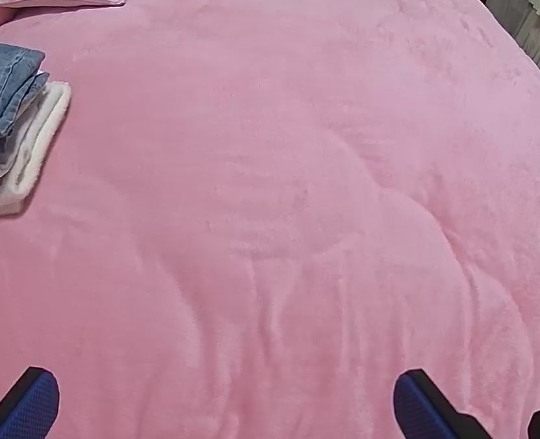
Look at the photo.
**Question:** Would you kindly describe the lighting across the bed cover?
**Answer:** Soft and fairly even

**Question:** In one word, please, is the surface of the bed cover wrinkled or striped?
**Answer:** Wrinkled

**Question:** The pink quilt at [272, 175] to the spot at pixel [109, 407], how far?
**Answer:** About 17.0 inches.

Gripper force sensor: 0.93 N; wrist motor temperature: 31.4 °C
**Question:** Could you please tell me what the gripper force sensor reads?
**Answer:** The gripper force sensor reads 0.93 N.

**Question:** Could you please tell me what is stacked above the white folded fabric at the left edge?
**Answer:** Folded blue denim

